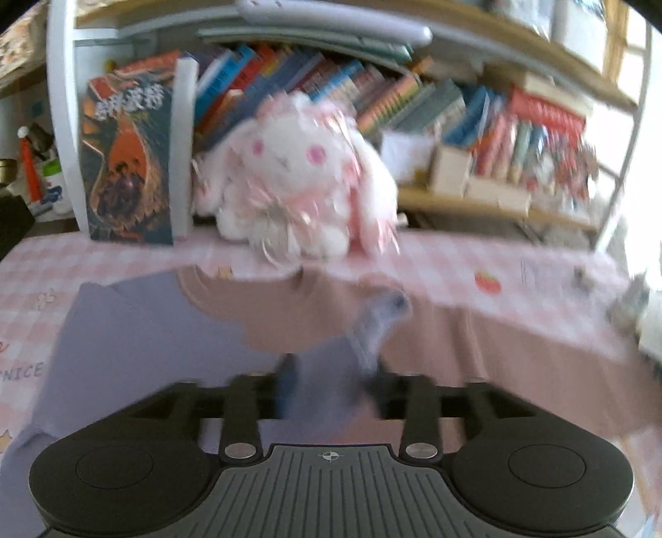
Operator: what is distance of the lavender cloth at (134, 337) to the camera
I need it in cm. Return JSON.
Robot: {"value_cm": 22.1}
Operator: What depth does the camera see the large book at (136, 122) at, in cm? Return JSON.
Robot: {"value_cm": 26.8}
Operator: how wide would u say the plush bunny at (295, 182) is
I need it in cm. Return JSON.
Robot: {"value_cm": 16.6}
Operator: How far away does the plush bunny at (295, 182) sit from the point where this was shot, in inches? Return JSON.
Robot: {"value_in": 11.5}
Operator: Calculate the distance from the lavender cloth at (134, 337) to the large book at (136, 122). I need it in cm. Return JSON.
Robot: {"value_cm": 24.4}
